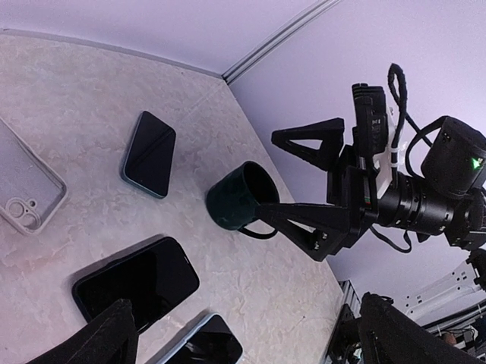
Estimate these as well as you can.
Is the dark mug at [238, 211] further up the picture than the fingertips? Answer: Yes
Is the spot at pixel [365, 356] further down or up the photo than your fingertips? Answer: Down
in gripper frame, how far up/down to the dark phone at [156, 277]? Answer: Down 5.0 inches
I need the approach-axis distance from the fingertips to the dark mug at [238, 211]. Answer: 10.8 inches
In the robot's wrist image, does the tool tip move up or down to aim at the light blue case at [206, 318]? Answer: Down
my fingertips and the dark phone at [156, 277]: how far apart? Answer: 8.4 inches
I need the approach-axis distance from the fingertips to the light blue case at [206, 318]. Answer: 5.2 inches
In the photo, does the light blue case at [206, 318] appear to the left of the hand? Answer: Yes
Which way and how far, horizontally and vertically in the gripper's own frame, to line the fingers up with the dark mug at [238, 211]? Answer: Left 0.3 inches and down 4.9 inches
